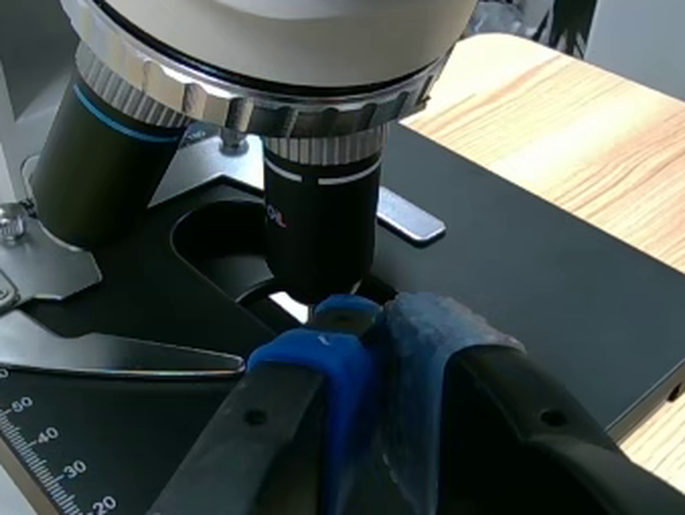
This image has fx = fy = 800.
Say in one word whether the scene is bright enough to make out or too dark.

Bright

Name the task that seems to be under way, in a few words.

Handling something at a microscope stage

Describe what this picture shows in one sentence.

A black gripper with blue-covered fingertips reaches toward the black stage of a microscope, beneath its lenses, with a light wooden surface behind.

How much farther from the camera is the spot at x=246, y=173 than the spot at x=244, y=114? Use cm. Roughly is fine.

Around 9 centimetres deeper.

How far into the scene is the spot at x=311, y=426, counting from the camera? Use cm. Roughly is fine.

Roughly 10 centimetres.

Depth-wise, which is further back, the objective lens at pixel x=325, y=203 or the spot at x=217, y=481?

The objective lens at pixel x=325, y=203 is more distant.

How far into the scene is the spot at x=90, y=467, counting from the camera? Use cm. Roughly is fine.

Maybe 13 centimetres.

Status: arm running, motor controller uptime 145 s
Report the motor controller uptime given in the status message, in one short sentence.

The motor controller uptime is 145 s.

